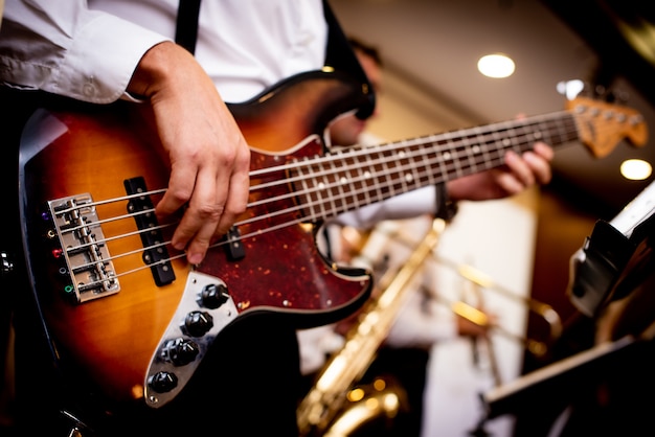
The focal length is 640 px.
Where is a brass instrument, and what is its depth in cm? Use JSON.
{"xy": [499, 290], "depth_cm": 186.2}
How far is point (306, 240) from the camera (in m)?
0.664
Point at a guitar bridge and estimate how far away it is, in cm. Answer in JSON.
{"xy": [83, 249], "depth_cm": 54.1}
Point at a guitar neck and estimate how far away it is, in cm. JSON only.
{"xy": [418, 162], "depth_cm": 75.8}
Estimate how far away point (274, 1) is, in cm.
72.0
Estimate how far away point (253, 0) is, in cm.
70.1
